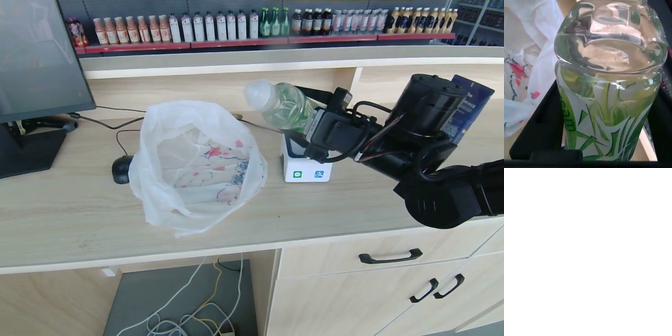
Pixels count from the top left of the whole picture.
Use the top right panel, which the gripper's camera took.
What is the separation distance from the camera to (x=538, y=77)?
337mm

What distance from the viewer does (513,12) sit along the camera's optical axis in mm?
358

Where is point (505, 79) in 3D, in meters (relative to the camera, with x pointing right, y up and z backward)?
(-0.153, 0.008, -0.286)

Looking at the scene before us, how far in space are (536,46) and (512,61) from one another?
0.265 feet

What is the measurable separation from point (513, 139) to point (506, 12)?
0.908ft

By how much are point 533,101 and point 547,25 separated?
0.592 ft

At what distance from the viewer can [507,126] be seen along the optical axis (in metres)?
0.218

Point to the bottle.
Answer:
(608,60)

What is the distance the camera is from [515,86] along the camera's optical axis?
11.81 inches

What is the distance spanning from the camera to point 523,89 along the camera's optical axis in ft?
1.032

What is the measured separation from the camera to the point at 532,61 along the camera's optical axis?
0.364 metres

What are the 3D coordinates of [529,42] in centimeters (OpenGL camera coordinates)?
(-14.5, 10.2, -38.1)

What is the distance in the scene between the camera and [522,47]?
0.364 meters

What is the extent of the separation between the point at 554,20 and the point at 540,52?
0.277 ft

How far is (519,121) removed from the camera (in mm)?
233
